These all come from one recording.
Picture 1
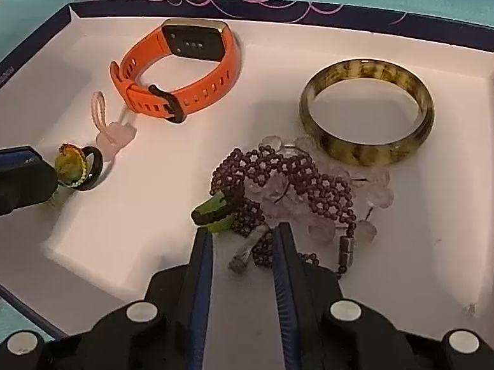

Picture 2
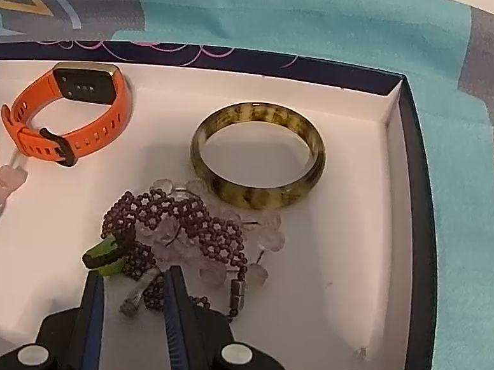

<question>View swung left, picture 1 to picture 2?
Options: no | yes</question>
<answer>no</answer>
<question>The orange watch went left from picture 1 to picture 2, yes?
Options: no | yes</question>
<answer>yes</answer>
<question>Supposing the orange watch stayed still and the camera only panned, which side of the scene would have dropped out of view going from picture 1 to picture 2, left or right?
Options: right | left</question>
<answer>left</answer>
